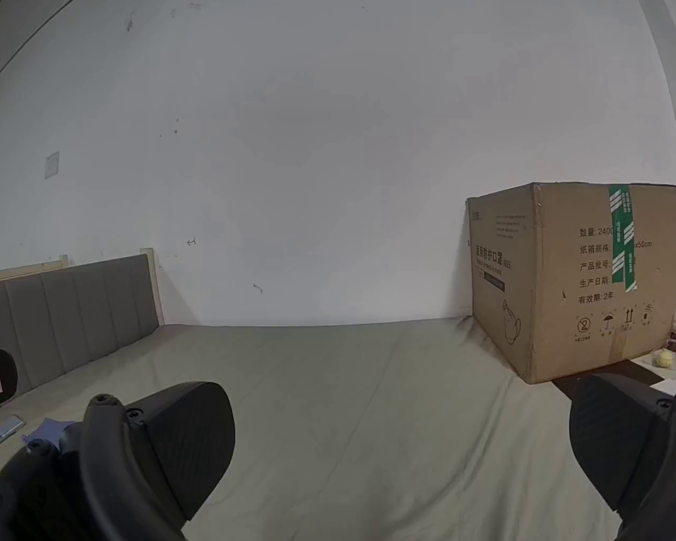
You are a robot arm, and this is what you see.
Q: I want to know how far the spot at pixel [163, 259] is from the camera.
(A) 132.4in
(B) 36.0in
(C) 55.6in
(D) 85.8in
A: C
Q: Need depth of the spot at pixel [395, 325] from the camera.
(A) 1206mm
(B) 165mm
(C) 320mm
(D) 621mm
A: A
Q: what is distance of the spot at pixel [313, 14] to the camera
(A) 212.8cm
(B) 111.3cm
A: B
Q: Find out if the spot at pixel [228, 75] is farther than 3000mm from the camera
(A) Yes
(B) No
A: B
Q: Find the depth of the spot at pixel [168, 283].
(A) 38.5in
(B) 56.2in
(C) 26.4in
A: B
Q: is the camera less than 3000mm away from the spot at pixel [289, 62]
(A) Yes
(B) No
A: A
